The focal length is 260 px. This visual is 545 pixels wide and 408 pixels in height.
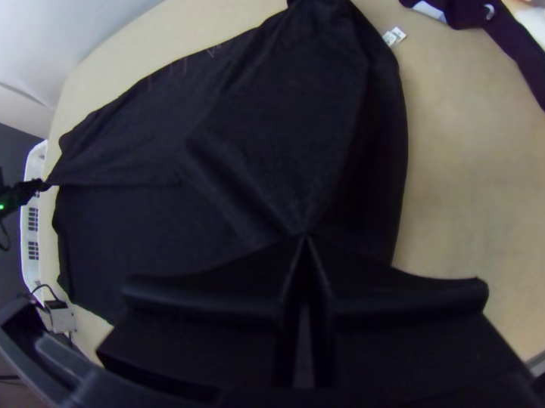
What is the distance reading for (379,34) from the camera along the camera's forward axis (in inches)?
8.00

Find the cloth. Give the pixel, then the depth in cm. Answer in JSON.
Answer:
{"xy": [277, 128], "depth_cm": 21.7}

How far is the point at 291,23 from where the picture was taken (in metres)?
0.214

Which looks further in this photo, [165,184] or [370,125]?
[165,184]

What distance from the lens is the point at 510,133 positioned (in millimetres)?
147

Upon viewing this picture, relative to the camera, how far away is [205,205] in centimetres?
26.1

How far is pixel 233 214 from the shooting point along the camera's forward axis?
232mm

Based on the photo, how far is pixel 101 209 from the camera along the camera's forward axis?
1.163 feet

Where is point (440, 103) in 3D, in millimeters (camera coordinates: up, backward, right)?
(85, -177, 143)

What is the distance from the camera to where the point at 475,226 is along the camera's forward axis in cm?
16.0

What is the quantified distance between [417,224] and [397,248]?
0.025 meters

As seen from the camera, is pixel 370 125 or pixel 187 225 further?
pixel 187 225

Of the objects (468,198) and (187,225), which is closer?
(468,198)

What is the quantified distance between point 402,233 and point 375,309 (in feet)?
0.562

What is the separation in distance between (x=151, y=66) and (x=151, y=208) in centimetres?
23.1

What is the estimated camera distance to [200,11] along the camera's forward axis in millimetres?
320

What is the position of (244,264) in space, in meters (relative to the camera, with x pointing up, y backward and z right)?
(-0.016, -0.067, -0.007)

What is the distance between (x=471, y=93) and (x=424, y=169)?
0.089 m
